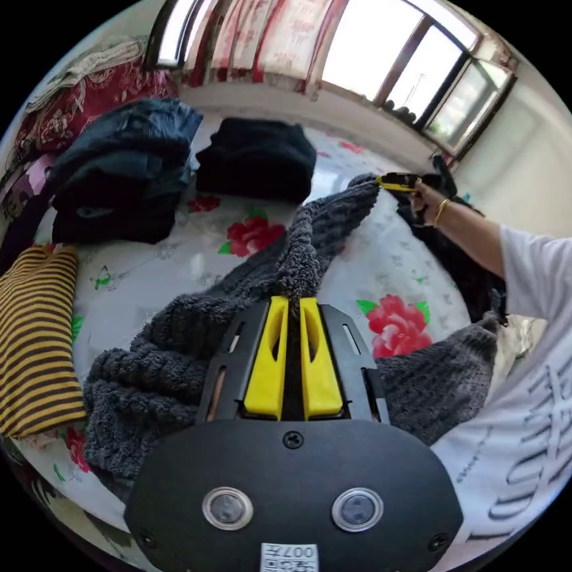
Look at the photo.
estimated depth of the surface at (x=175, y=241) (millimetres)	397
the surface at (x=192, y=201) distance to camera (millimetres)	479
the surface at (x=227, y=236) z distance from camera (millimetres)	439
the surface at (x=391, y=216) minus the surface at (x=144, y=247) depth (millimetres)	358
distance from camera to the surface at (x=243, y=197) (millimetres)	531
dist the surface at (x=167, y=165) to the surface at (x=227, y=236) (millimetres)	244
